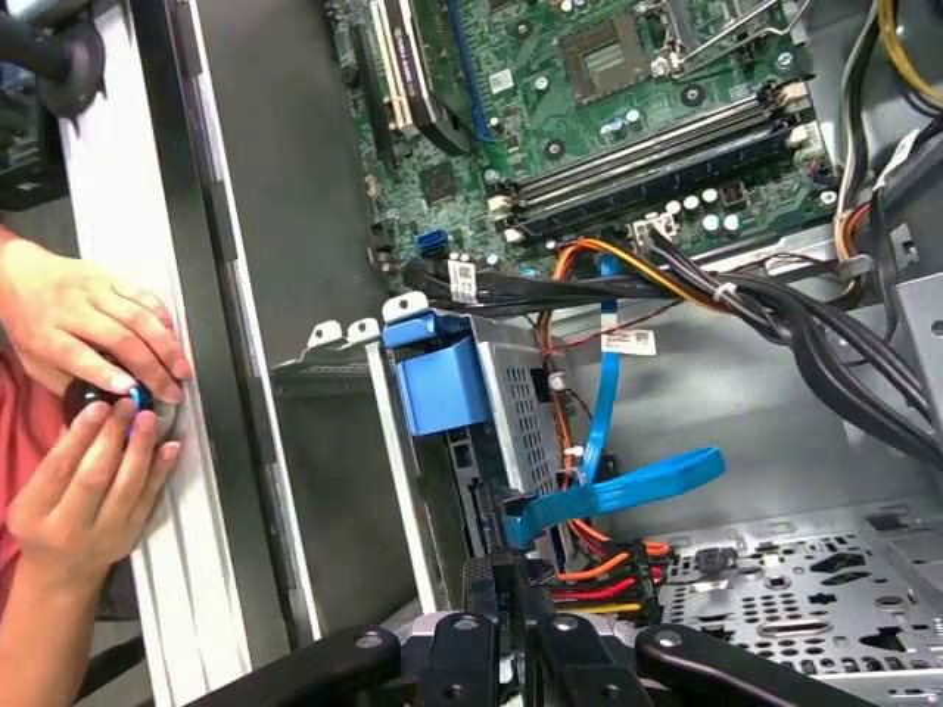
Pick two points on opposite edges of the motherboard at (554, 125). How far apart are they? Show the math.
Real size ≈ 25.0 cm
Opposite edges: (359, 146), (806, 98)
Size in pixels = √((806 − 359)² + (146 − 98)²) = 450 px
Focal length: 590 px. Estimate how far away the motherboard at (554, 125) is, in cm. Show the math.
Depth = focal length × real size ÷ size in pixels = 590 × 25.0 ÷ 450 = 32.8 cm
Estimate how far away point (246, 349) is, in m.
0.213
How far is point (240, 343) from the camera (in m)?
0.213
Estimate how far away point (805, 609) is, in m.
0.210
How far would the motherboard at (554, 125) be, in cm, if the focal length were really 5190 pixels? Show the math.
Depth = focal length × real size ÷ size in pixels = 5190 × 25.0 ÷ 450 = 288.3 cm
